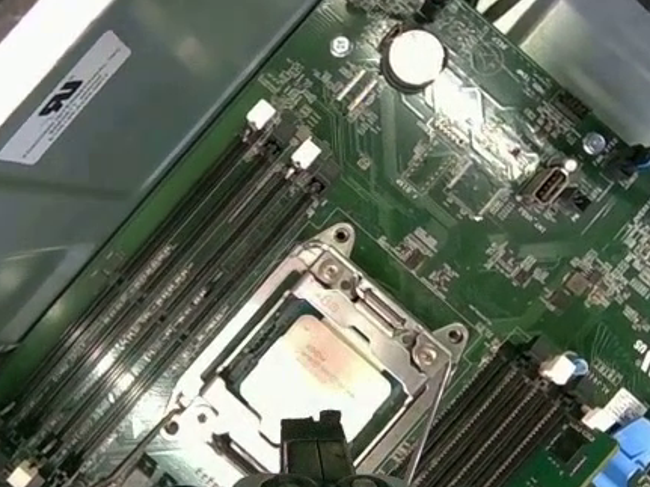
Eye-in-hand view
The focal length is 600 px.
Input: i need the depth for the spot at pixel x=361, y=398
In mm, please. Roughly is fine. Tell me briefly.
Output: Roughly 216 millimetres.
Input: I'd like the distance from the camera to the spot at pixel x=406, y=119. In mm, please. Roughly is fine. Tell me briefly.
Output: It's roughly 221 millimetres from the lens.
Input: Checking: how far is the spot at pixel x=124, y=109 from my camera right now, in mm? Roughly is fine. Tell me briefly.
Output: It's 132 millimetres away.
